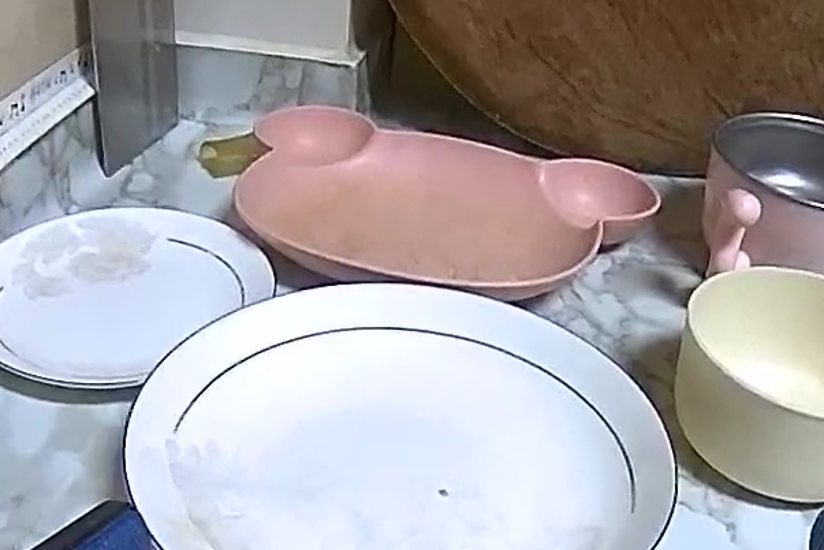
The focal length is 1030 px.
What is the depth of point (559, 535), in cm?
37.8
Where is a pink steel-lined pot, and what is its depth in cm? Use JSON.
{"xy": [778, 196], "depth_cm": 51.6}
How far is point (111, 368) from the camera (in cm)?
45.1
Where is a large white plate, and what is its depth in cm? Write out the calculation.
Position in the image: (368, 467)
Edges: (126, 467), (674, 467)
Apparent size = 674 − 126 = 548 px
Actual size ≈ 21.0 cm
Distance = focal length × actual size ÷ apparent size = 1030 × 21.0 ÷ 548 = 39.5 cm
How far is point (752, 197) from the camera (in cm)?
49.9
